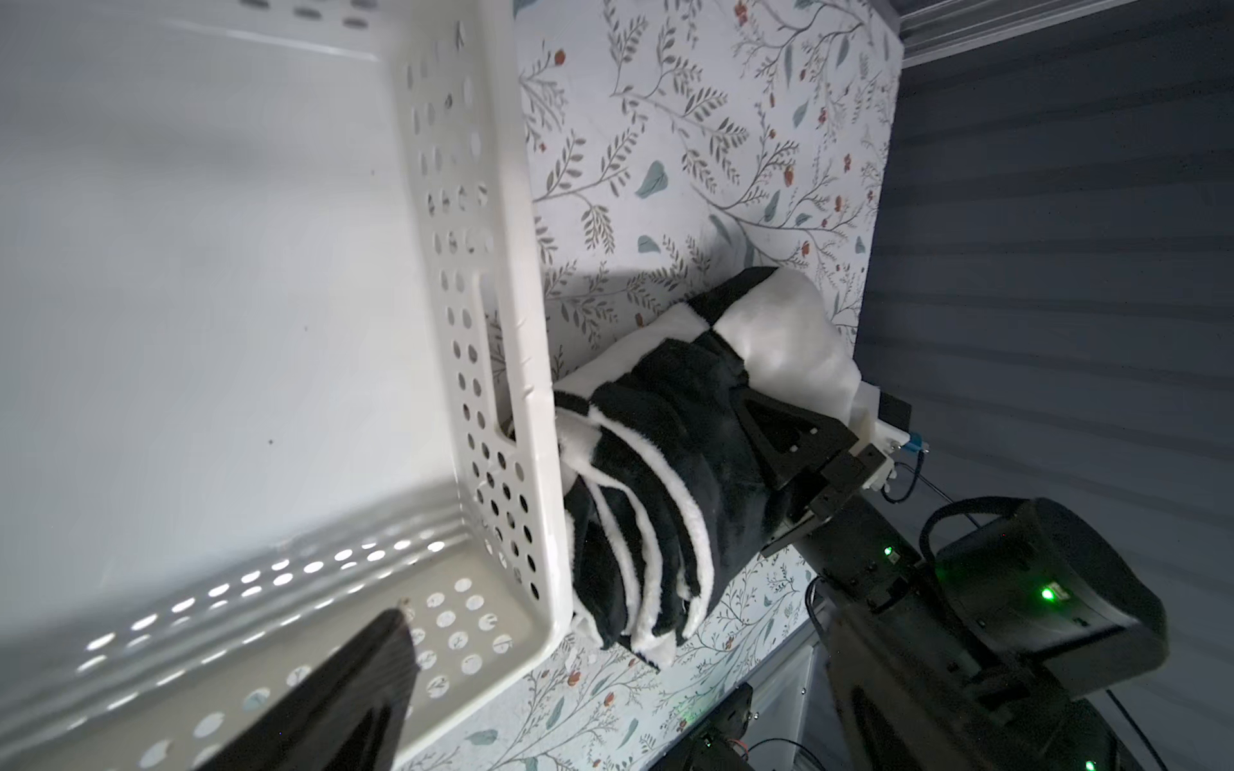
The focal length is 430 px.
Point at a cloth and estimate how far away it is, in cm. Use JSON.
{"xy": [675, 512], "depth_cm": 23.7}
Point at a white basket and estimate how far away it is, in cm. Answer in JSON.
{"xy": [340, 114], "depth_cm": 17.6}
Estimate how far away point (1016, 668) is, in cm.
21.6
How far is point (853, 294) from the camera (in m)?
0.521
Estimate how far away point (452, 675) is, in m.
0.184
